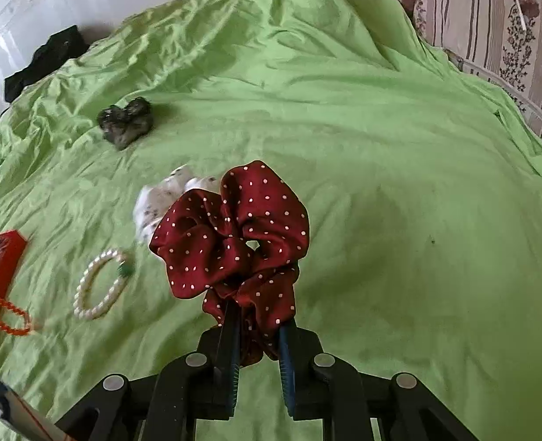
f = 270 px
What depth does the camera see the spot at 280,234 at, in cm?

11.4 cm

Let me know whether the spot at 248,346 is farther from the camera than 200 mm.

No

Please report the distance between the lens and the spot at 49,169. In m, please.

0.425 m

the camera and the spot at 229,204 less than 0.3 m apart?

Yes

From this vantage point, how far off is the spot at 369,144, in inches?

9.7 in

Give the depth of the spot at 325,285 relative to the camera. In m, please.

0.170 m

